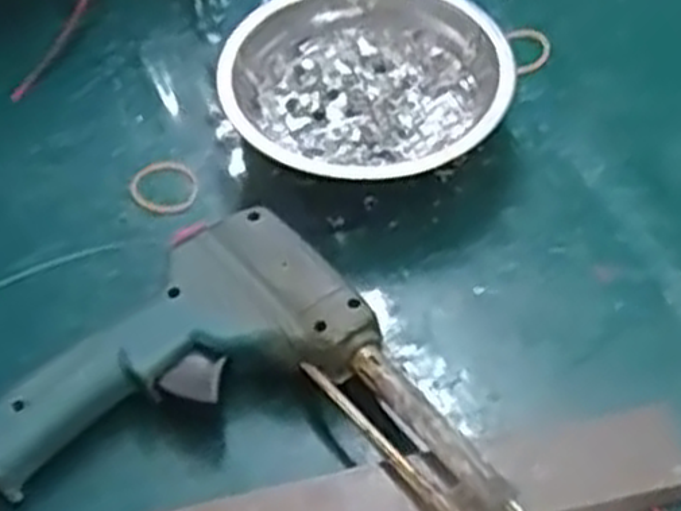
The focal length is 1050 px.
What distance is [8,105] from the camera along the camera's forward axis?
534 millimetres

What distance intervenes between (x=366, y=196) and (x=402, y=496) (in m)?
0.16

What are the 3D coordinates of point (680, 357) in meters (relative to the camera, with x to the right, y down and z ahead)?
(0.134, 0.040, 0.407)

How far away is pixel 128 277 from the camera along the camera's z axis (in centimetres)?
46.4

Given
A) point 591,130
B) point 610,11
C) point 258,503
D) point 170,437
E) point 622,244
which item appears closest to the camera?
point 258,503

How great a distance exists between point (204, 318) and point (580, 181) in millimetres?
183

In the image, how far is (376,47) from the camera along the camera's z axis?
0.52 meters

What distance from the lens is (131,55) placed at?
1.788ft

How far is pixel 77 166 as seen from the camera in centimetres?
50.3

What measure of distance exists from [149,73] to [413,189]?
0.15 metres

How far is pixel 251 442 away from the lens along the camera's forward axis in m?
0.40

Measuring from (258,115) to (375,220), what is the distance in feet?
0.24

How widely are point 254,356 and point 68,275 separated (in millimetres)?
101

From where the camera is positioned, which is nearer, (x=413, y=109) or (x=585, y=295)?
(x=585, y=295)

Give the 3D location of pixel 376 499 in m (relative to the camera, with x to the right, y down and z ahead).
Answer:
(0.013, 0.086, 0.367)

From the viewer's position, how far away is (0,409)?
0.39 metres

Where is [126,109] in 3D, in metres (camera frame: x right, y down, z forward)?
(-0.104, -0.070, 0.522)

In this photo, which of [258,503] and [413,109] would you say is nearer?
[258,503]

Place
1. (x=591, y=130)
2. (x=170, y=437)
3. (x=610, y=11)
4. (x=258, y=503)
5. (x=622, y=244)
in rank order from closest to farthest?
1. (x=258, y=503)
2. (x=170, y=437)
3. (x=622, y=244)
4. (x=591, y=130)
5. (x=610, y=11)

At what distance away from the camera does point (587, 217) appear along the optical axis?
1.504 feet

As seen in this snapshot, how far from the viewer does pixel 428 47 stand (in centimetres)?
51.0

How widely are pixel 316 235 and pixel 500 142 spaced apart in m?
0.10
